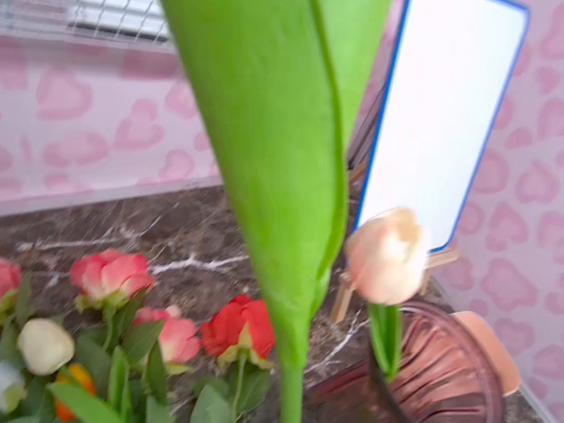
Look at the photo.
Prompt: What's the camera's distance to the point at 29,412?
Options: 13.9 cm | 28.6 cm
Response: 28.6 cm

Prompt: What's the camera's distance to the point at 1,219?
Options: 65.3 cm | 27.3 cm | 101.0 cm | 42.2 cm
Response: 42.2 cm

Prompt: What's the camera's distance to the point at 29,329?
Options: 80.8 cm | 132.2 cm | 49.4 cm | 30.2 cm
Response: 30.2 cm

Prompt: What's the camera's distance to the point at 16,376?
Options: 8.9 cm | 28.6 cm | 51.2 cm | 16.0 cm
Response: 28.6 cm

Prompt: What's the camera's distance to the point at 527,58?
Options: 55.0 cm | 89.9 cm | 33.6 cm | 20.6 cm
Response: 55.0 cm

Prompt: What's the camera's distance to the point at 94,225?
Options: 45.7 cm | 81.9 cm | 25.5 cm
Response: 45.7 cm

